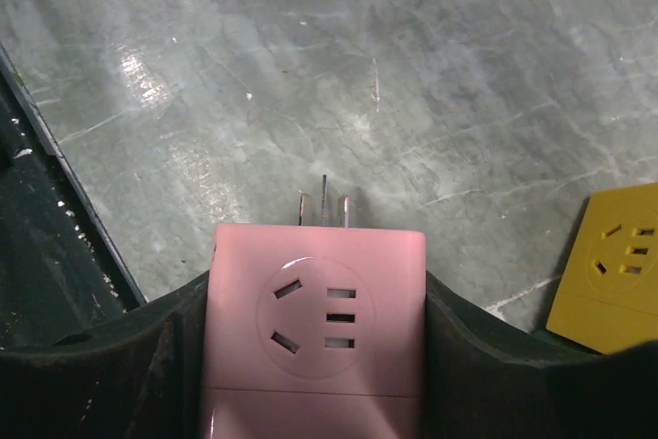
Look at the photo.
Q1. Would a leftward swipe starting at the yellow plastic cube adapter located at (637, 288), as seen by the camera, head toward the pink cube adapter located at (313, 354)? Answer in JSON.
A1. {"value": "yes"}

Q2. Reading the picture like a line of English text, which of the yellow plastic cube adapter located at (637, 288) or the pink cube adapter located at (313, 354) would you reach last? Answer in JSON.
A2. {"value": "the yellow plastic cube adapter"}

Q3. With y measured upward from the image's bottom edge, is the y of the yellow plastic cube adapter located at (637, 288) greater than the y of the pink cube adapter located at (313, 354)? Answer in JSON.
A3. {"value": "yes"}

